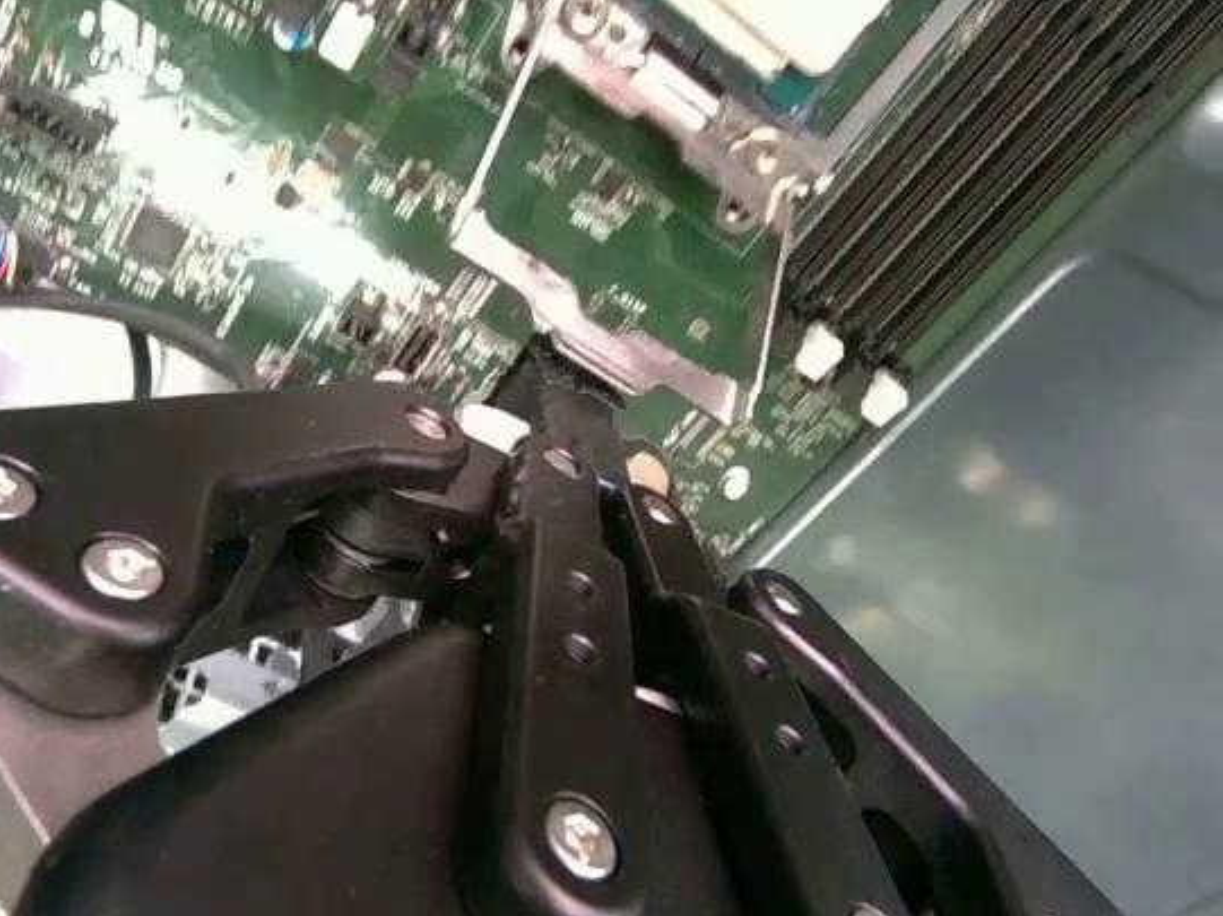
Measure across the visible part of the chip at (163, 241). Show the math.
Real size ≈ 1.1 cm
Edge pixels: (133, 226), (181, 250)
Apparent size = √((181 − 133)² + (250 − 226)²) = 54 px
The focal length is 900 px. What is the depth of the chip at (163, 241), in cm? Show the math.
Distance from the camera = focal length × real size ÷ apparent size = 900 × 1.1 ÷ 54 = 18.3 cm
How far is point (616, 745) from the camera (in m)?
0.074
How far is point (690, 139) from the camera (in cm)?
17.9
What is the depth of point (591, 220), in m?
0.192
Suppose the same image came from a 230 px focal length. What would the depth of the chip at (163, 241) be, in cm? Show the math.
Distance from the camera = focal length × real size ÷ apparent size = 230 × 1.1 ÷ 54 = 4.7 cm
